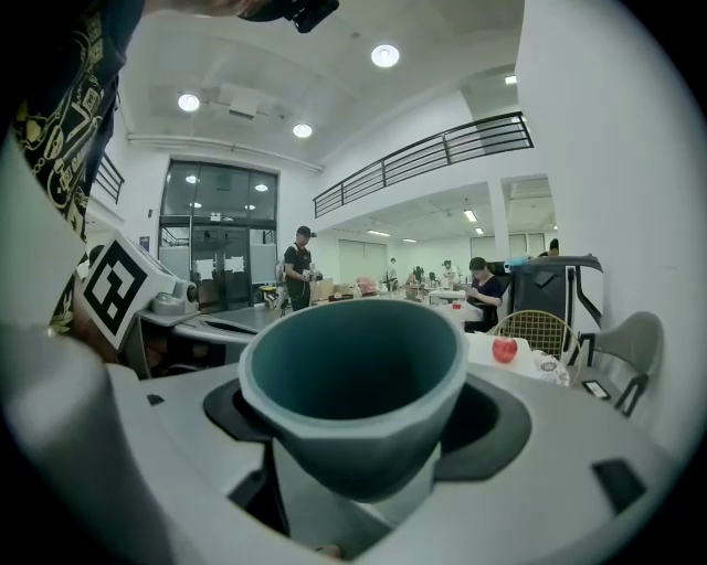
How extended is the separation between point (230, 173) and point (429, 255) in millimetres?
7563

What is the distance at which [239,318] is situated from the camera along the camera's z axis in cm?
364.4

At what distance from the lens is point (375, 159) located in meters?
3.696

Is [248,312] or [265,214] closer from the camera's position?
[248,312]

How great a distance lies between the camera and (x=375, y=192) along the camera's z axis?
12.137 feet

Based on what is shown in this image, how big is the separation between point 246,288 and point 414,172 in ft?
17.953

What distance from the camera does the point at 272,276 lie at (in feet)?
17.059

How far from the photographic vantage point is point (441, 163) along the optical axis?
260.0 cm

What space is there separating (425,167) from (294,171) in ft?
14.827

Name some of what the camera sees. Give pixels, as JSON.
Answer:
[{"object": "cup", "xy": [351, 371]}]

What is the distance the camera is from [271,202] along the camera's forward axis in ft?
16.355

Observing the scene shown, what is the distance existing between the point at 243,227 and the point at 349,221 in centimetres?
328.0

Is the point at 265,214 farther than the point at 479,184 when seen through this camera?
Yes

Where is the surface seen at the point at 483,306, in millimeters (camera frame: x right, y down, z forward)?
(1249, 270, 1416)

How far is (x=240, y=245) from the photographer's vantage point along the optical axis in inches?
173.83

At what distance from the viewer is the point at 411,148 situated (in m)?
2.958

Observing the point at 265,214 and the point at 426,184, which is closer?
the point at 426,184

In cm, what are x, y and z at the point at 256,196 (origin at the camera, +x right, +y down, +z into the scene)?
(-325.9, -267.4, 463.7)
